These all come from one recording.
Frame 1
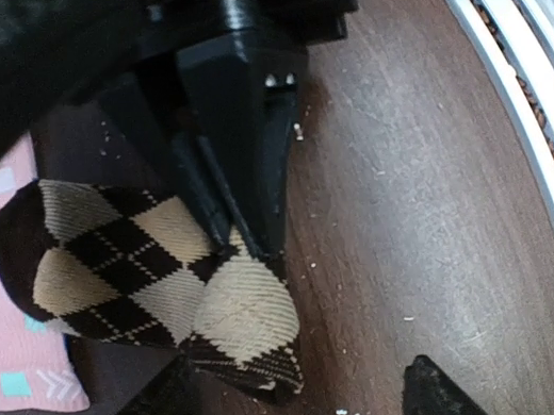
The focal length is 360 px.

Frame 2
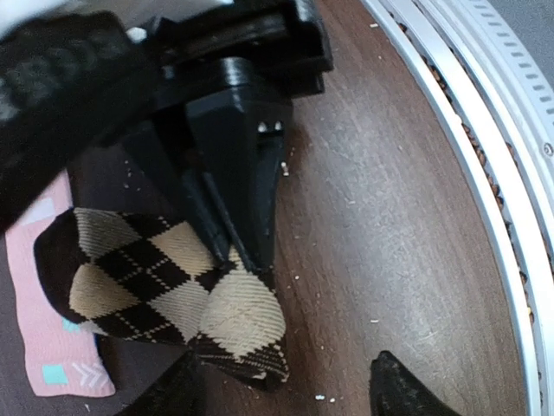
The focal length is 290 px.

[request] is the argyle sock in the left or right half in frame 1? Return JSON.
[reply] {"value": "left"}
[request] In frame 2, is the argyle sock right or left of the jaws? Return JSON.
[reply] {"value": "left"}
